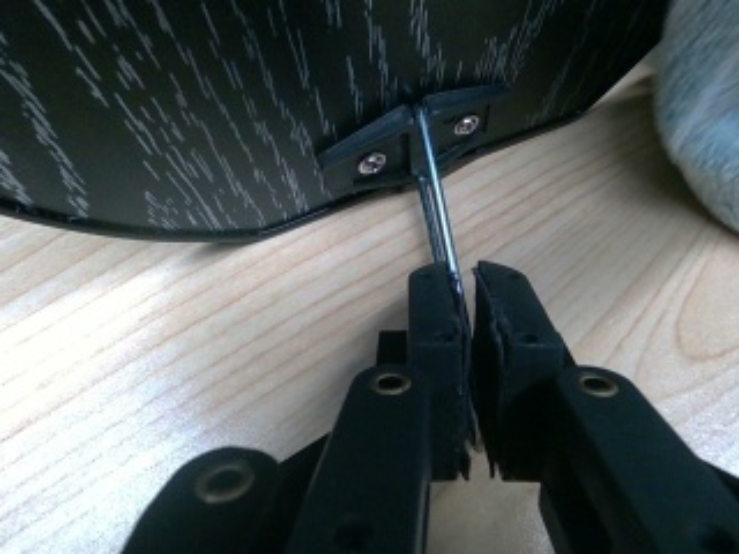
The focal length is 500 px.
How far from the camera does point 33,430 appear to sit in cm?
10.9

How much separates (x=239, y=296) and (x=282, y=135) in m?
0.042

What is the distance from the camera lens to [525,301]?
82 millimetres

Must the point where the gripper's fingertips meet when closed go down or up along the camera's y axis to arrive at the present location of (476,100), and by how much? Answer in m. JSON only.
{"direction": "up", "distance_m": 0.040}

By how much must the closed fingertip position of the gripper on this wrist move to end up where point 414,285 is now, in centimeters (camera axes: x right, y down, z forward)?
(-1.2, -0.5, -2.2)

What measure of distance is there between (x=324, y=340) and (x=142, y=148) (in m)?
0.053

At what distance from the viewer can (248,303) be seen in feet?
0.396

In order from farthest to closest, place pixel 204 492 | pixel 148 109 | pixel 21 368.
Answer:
pixel 21 368 > pixel 148 109 > pixel 204 492

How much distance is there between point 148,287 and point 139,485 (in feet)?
0.152

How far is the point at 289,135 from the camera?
3.95 inches

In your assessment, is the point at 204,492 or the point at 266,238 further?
the point at 266,238

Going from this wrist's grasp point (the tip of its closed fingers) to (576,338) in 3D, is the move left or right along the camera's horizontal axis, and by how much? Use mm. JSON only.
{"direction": "right", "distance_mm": 26}

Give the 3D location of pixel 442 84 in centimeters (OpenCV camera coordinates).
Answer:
(1.3, -3.5, 9.1)

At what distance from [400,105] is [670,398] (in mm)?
81

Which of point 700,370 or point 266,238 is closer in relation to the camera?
point 700,370

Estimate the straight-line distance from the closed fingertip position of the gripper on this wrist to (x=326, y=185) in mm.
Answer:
42

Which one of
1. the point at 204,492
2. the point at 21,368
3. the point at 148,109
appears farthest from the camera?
the point at 21,368

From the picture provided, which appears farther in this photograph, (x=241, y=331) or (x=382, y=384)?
(x=241, y=331)

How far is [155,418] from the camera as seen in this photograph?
10.8 cm

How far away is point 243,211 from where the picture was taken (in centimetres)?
11.7

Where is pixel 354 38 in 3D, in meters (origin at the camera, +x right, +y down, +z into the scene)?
(-0.002, -0.041, 0.085)

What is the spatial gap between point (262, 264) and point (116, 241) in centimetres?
4.0

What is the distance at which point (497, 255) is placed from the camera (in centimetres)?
12.2

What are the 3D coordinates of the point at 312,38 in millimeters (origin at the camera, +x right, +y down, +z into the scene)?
(-9, -39, 82)

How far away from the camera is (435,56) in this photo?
0.096 metres

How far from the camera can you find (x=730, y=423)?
0.310ft

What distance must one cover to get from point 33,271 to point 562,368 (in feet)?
0.419
